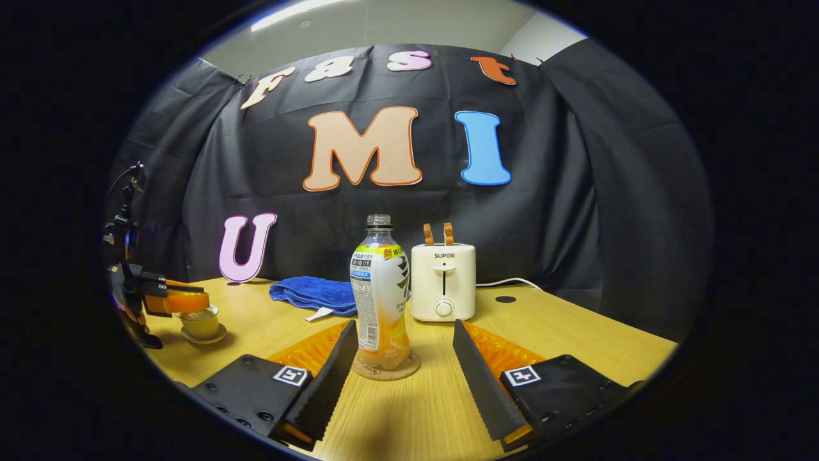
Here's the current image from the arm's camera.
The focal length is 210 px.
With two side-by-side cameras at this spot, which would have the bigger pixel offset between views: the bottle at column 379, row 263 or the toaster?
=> the bottle
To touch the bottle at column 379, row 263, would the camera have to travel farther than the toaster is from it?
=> no
